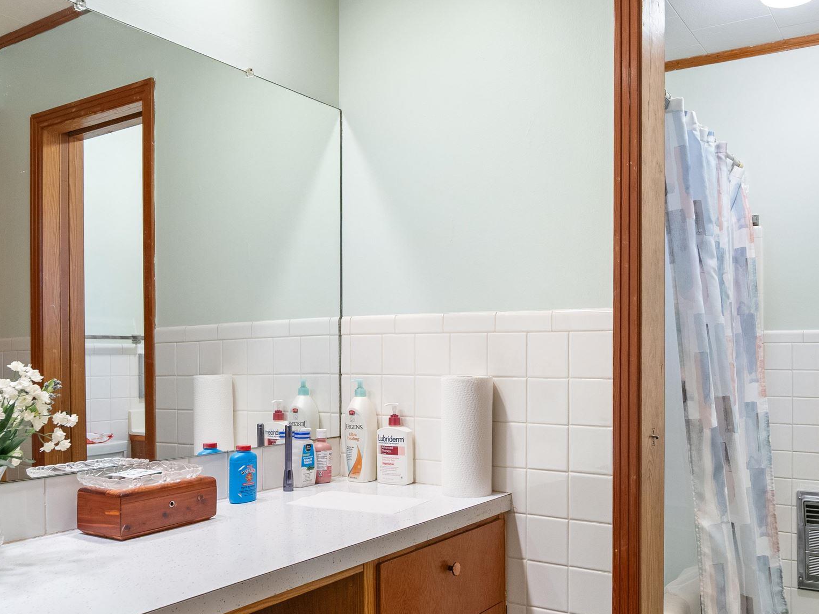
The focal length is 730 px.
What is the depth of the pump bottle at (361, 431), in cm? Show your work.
Endpoints: (359, 380), (359, 481)
True size ≈ 27.5 cm
Size in pixels = 481 - 380 = 101 px
Distance = focal length × true size / size in pixels = 730 × 27.5 / 101 = 198.8 cm
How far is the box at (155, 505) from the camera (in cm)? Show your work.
Endpoints: (77, 516), (216, 483)
True size ≈ 29.0 cm
Size in pixels = √((216 - 77)² + (516 - 483)²) = 143 px
Distance = focal length × true size / size in pixels = 730 × 29.0 / 143 = 148.0 cm
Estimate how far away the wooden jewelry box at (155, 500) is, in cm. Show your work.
Endpoints: (76, 518), (216, 484)
True size ≈ 29.3 cm
Size in pixels = √((216 - 76)² + (518 - 484)²) = 144 px
Distance = focal length × true size / size in pixels = 730 × 29.3 / 144 = 148.5 cm
